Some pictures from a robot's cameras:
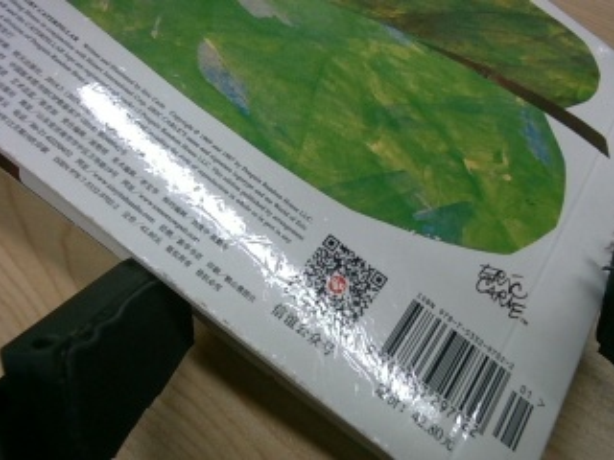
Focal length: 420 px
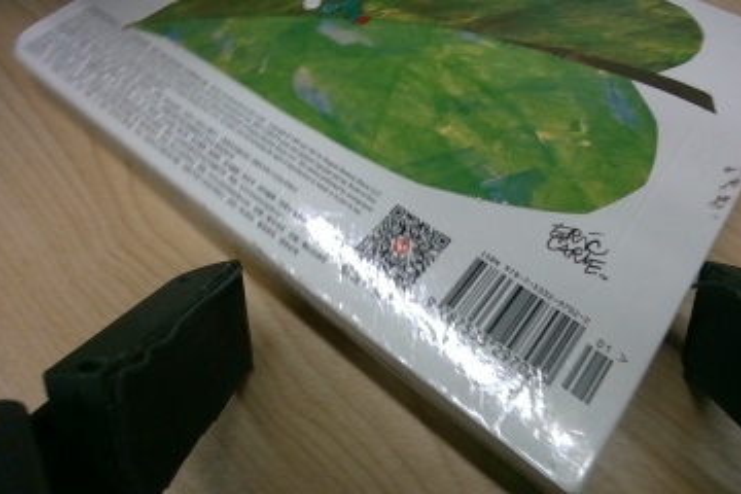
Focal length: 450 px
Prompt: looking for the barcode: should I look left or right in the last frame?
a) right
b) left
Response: a

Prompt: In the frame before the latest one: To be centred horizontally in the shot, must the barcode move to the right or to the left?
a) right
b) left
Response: b

